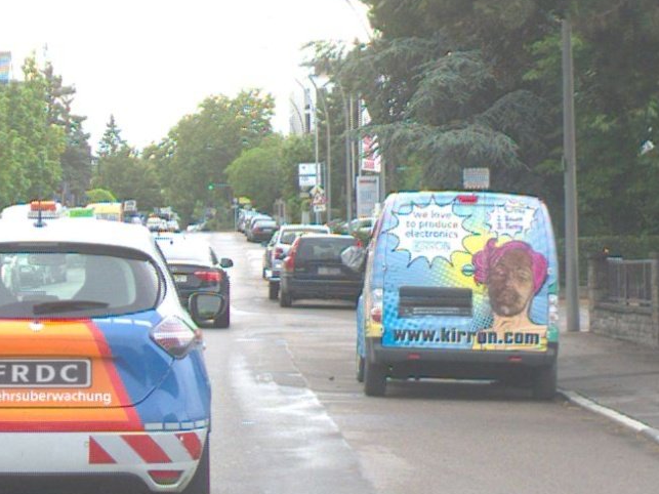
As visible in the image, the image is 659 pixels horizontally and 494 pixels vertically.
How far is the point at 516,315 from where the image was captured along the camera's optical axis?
102ft

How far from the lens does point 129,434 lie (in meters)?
16.2

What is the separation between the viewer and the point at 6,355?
53.5 ft

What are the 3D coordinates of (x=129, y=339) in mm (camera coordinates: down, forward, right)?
(430, 16324, -931)

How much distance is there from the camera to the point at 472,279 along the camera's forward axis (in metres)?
31.1

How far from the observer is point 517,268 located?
3119 centimetres

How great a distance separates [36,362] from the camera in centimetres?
1628

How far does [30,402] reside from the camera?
16288 millimetres

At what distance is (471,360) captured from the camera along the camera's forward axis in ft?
107

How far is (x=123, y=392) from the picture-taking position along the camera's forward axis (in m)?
16.4
